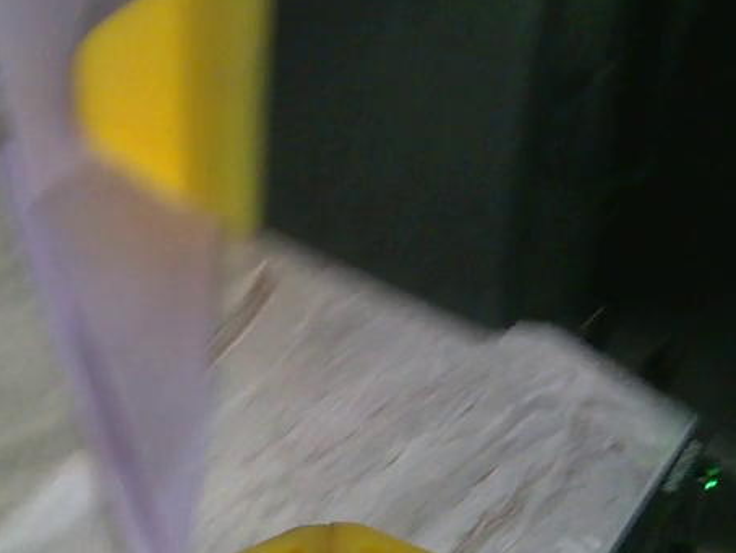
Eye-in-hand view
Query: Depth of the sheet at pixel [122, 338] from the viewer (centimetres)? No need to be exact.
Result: Depth: 11 cm.
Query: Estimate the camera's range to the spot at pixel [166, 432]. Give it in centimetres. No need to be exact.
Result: Depth: 12 cm.
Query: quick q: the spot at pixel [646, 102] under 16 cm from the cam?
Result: Yes.
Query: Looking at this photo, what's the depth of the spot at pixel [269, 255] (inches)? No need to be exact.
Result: It's roughly 5 in from the lens.
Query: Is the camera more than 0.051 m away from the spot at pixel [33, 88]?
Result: Yes.
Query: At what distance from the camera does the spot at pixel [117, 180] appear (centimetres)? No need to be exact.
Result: The spot at pixel [117, 180] sits about 11 cm away.
